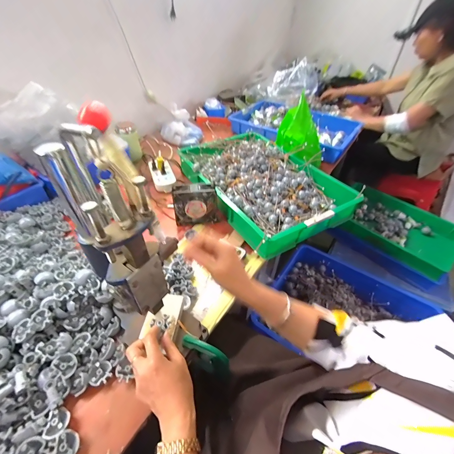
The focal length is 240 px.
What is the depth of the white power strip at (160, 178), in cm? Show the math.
Edge pixels: (155, 159), (166, 193)
Physical span ≈ 12.6 cm
Span in pixels = sqrt((166 - 155)^2 + (193 - 159)^2) = 36 px
Depth = focal length * physical span / span in pixels = 240 * 12.6 / 36 = 84.0 cm
